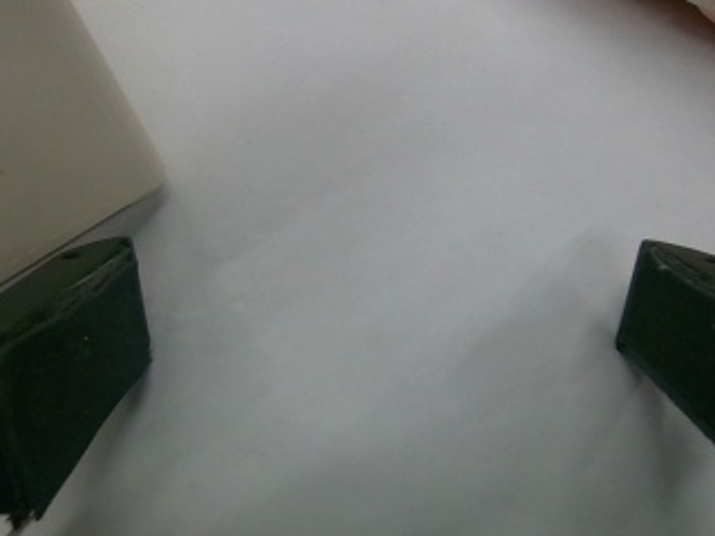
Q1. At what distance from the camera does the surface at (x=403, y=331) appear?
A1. 9.7 cm

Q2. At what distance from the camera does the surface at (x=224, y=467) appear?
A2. 8.6 cm

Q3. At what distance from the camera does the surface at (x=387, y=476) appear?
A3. 8.6 cm

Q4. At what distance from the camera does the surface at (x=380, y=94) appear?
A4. 12.1 cm

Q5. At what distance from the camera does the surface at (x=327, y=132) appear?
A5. 11.6 cm

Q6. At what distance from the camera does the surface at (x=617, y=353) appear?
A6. 9.7 cm

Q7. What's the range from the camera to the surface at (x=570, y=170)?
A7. 11.4 cm

